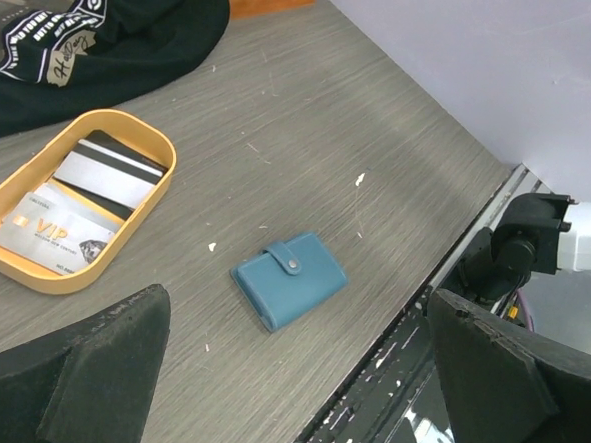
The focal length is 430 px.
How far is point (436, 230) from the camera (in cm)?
59.1
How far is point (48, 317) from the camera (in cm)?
35.8
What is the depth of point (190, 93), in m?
0.54
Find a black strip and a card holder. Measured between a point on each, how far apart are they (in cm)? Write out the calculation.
Black strip: pixel (109, 160), depth ≈ 42.7 cm
Card holder: pixel (291, 277), depth ≈ 44.3 cm
Difference across the image ≈ 21.5 cm
Depth difference = 44.3 - 42.7 = 1.6 cm
Straight-line distance = sqrt(difference across the image^2 + depth difference^2) = sqrt(21.5^2 + 1.6^2) = 21.6 cm
